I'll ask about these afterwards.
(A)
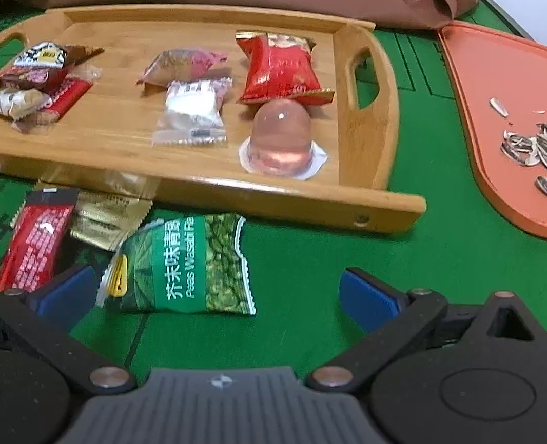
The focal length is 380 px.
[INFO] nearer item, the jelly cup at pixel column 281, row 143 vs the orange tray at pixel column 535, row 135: jelly cup
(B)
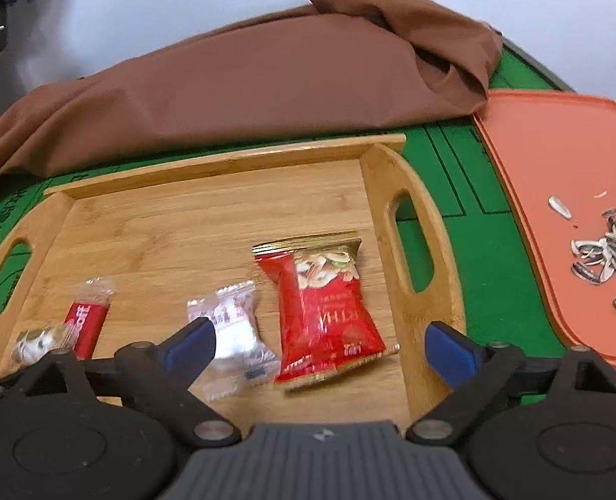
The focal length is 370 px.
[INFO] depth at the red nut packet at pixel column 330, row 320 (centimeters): 17.7
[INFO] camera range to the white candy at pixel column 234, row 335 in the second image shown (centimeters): 19.1
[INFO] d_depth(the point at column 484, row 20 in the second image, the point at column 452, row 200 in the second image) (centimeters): 40.7
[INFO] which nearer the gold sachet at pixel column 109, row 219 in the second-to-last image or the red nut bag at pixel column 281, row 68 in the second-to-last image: gold sachet
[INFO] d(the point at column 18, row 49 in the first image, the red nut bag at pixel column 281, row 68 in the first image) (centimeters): 32.4
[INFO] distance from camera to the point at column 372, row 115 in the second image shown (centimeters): 35.1
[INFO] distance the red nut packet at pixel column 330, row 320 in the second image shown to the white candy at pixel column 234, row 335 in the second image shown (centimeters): 5.2
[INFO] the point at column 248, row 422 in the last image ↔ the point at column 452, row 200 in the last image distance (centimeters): 22.3
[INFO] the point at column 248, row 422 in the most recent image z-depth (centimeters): 17.6
